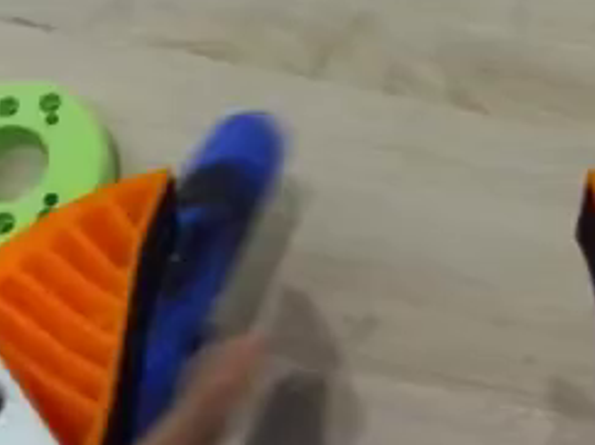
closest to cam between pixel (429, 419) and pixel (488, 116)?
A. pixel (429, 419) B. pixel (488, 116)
A. pixel (429, 419)
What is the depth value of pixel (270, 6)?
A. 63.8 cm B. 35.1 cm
B. 35.1 cm
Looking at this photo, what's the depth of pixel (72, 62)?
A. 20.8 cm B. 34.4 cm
B. 34.4 cm
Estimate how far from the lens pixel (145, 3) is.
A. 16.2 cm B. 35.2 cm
B. 35.2 cm
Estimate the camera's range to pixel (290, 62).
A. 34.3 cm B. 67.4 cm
A. 34.3 cm
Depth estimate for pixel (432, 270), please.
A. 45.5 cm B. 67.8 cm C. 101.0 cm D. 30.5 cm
D. 30.5 cm
